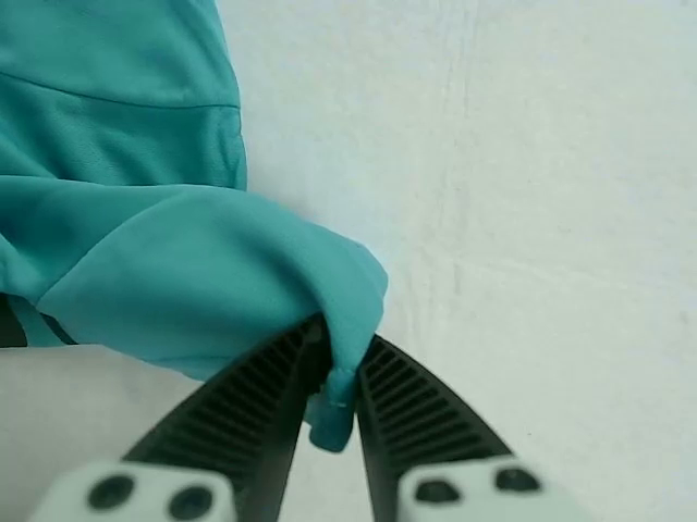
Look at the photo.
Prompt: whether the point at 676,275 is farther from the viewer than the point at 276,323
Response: Yes

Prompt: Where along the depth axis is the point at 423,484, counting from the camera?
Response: 7.3 cm

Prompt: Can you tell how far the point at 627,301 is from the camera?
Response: 24.1 cm

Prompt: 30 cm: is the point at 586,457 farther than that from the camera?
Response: No

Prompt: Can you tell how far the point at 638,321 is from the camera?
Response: 24.1 cm

